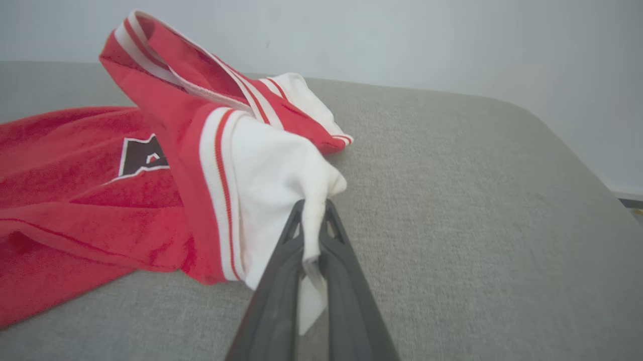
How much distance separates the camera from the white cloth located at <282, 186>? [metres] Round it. 0.12m
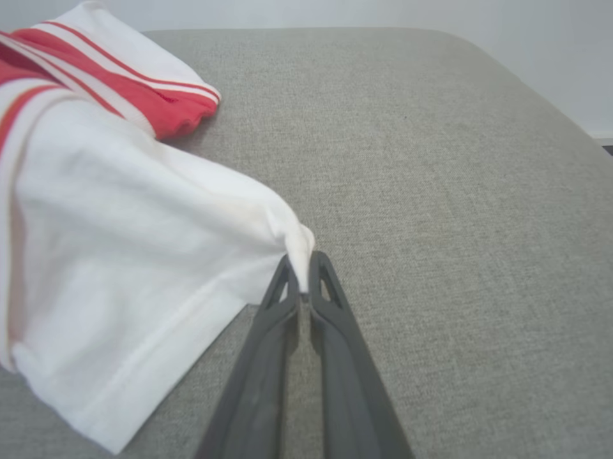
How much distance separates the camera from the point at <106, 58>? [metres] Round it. 0.19m
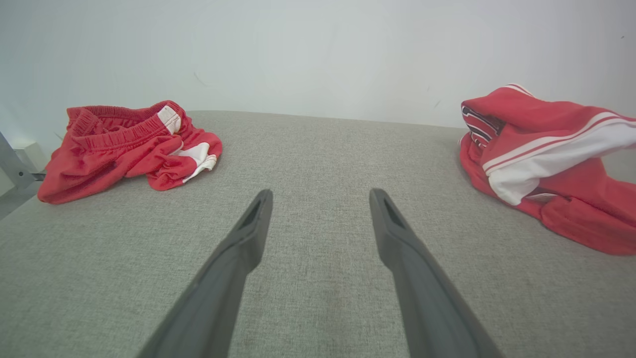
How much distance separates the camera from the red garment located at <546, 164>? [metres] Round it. 0.23m
